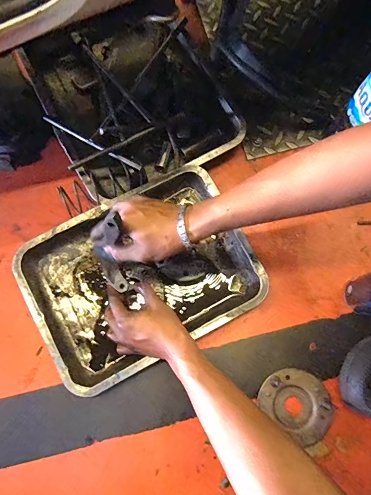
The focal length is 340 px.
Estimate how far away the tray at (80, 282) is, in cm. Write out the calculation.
Edges: (43, 342), (244, 234)
Physical span ≈ 36.8 cm
Span in the image = √((244 - 43)² + (342 - 234)²) = 228 px
Distance = focal length · physical span / span in the image = 340 · 36.8 / 228 = 54.9 cm
